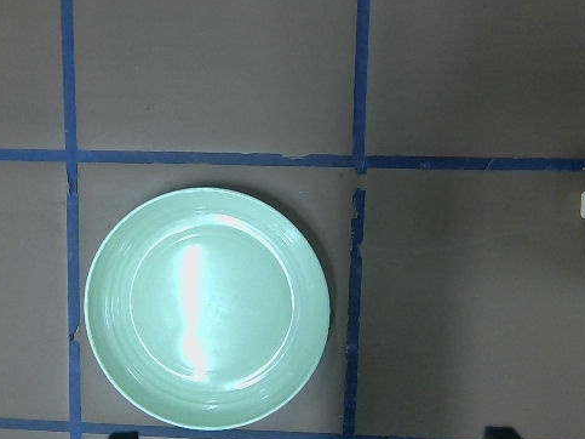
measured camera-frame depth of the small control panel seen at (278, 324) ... Can't see any small control panel
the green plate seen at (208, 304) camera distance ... 47 cm
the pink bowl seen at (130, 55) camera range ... No pink bowl visible
